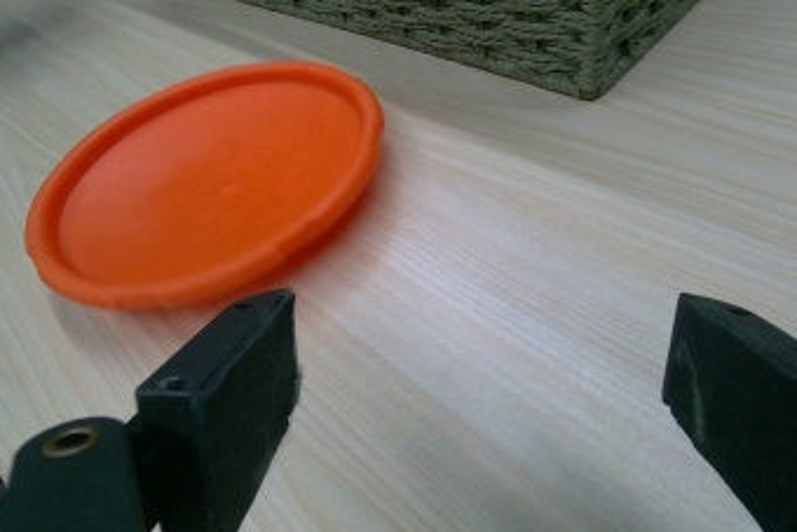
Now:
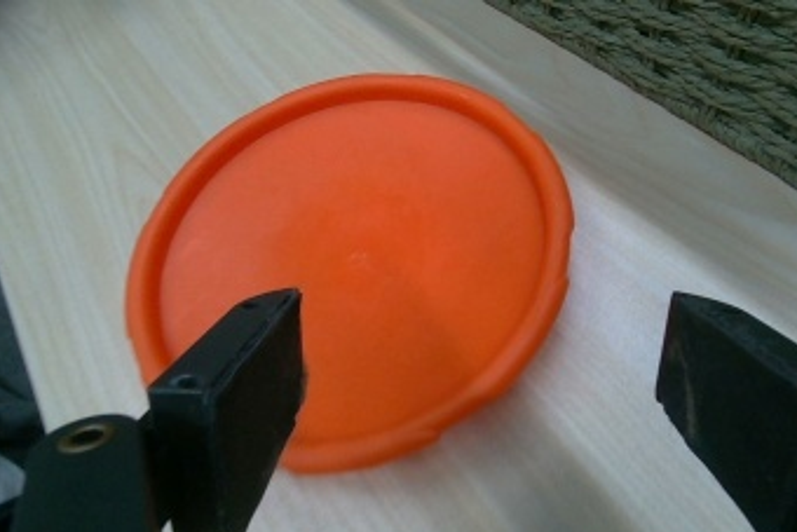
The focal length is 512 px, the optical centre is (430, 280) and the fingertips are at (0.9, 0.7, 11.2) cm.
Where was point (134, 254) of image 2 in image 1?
[30, 212]
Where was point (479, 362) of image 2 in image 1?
[314, 201]
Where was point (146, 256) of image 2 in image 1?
[41, 211]
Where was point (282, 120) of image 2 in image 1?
[159, 109]
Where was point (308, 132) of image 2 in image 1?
[182, 115]
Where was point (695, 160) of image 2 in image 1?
[479, 87]
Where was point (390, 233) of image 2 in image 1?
[255, 168]
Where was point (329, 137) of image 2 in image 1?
[201, 116]
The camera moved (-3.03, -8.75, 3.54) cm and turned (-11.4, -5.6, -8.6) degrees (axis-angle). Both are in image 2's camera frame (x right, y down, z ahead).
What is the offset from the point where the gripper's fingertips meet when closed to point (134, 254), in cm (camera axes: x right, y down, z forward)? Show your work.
In image 1: (30, 212)
Lens distortion: small
Without the rotation = (30, 212) rotated by (11.4, 5.6, 8.6) degrees = (107, 57)
Disparity in y = 57 − 254 = -197 px
Pixels from centre = 57 − 280 = -223 px
Depth = (focal length × move down − pixels from centre × move ahead) / disparity = (512 × (-8.75) − (-223) × 3.54) / (-197) = (-4480 − (-789.42)) / (-197) = -3690.58 / (-197) = 18.7 cm
Right of the camera = (x − centre x) × depth / focal length = (134 − 430) × 18.7 / 512 = -10.8 cm
Down from the camera = (y − centre y) × depth / focal length = (254 − 280) × 18.7 / 512 = -0.9 cm
Offset = (right, down, depth) − fingertips = (-10.8, -0.9, 18.7) − (0.9, 0.7, 11.2) = (-11.7, -1.6, 7.5) cm
Between the fingers? no
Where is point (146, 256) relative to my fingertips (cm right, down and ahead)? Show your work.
In image 1: (41, 211)
Lens distortion: small
Without the rotation = (41, 211) rotated by (11.4, 5.6, 8.6) degrees = (117, 57)
Disparity in y = 57 − 256 = -199 px
Pixels from centre = 57 − 280 = -223 px
Depth = (focal length × move down − pixels from centre × move ahead) / disparity = (512 × (-8.75) − (-223) × 3.54) / (-199) = (-4480 − (-789.42)) / (-199) = -3690.58 / (-199) = 18.5 cm
Right of the camera = (x − centre x) × depth / focal length = (146 − 430) × 18.5 / 512 = -10.3 cm
Down from the camera = (y − centre y) × depth / focal length = (256 − 280) × 18.5 / 512 = -0.9 cm
Offset = (right, down, depth) − fingertips = (-10.3, -0.9, 18.5) − (0.9, 0.7, 11.2) = (-11.2, -1.6, 7.3) cm
Between the fingers? no
